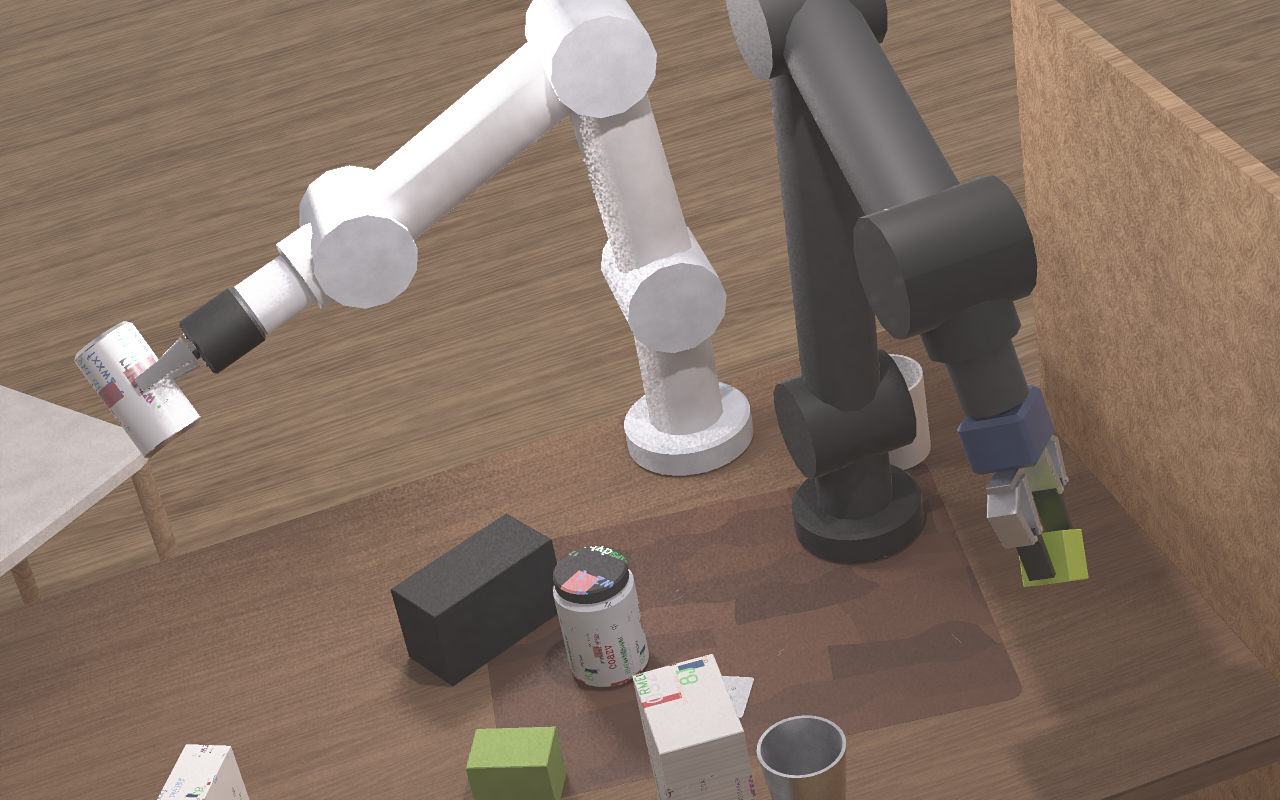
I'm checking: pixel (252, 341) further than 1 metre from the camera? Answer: Yes
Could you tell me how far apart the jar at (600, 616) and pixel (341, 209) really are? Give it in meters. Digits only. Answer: 0.48
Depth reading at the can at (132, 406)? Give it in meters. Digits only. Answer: 2.25
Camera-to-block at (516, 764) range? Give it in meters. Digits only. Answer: 2.03
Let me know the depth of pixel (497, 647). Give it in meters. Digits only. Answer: 2.24
